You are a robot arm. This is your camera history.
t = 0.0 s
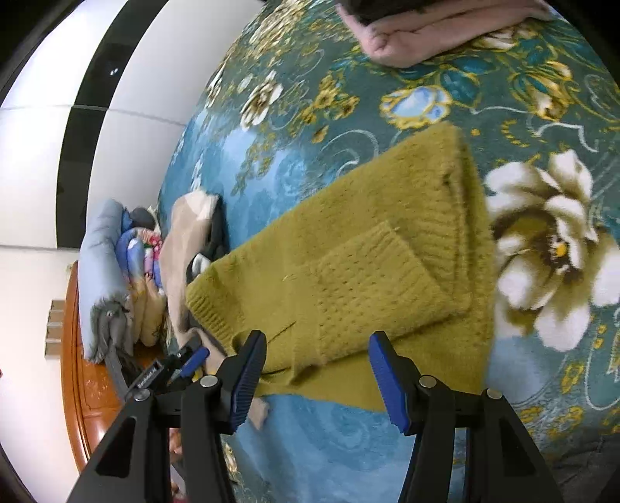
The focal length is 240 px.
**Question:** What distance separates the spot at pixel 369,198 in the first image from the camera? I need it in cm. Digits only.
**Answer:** 19.9

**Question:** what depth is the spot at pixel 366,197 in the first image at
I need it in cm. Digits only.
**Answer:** 20.4

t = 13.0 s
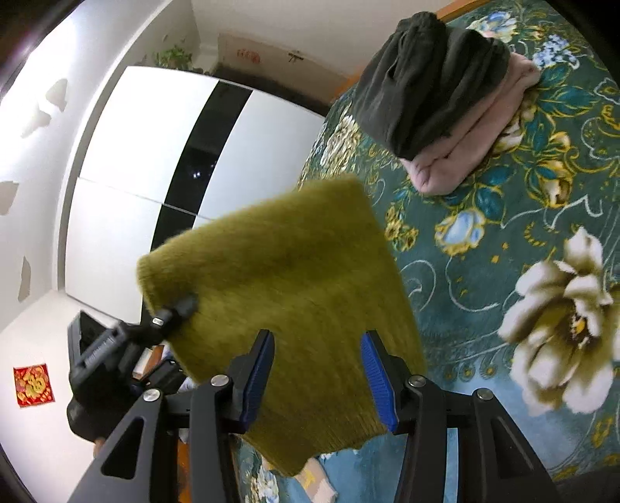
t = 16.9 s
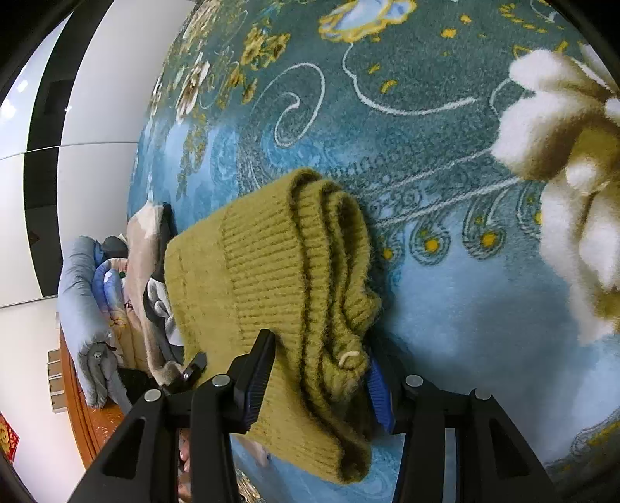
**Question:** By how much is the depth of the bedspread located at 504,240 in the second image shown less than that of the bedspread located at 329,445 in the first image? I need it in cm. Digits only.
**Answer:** 5.8

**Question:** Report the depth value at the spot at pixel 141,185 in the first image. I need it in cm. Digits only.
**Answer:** 124.9

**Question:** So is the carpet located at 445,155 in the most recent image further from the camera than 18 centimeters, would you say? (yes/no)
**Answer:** No.

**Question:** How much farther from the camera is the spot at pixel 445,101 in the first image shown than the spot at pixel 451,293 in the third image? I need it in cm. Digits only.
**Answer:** 6.8

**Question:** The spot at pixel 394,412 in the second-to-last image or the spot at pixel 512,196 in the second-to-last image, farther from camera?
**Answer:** spot at pixel 512,196 in the second-to-last image

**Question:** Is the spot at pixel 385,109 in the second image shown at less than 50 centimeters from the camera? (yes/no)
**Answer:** Yes.

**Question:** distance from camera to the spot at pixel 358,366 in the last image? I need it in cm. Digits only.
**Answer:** 10.2

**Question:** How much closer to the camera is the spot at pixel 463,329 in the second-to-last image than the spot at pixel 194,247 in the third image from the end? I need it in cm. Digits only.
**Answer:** 21.2

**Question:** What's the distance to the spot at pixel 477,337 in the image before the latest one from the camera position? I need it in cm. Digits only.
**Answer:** 21.3

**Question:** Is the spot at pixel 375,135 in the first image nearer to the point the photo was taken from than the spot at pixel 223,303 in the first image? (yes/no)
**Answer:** Yes.

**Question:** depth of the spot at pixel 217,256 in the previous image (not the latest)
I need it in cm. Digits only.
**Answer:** 17.3

